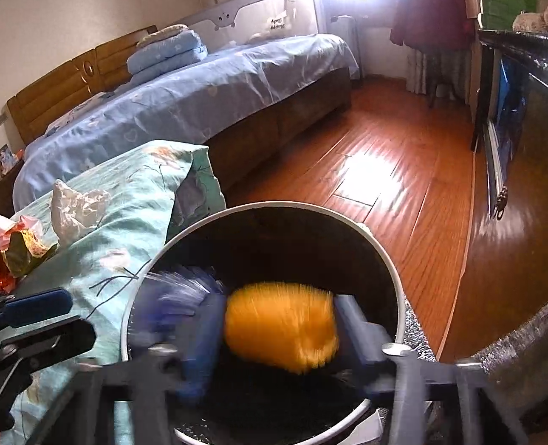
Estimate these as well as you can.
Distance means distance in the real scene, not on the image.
Euclidean the spot at pixel (428, 372)–the spot at pixel (360, 237) - 13.6 cm
closer to camera (the spot at pixel (360, 237) vs the spot at pixel (218, 334)) - the spot at pixel (218, 334)
measured depth of the spot at pixel (335, 120) - 145.8 cm
line length the spot at pixel (218, 334) to the spot at pixel (255, 130) - 98.2 cm
camera depth of the spot at pixel (428, 372) - 6.0 cm
straight-line distance the spot at pixel (335, 120) to the spot at pixel (342, 424) - 157.1 cm
the spot at pixel (342, 424) observed depth - 9.5 cm
the spot at pixel (255, 130) z-depth - 98.7 cm
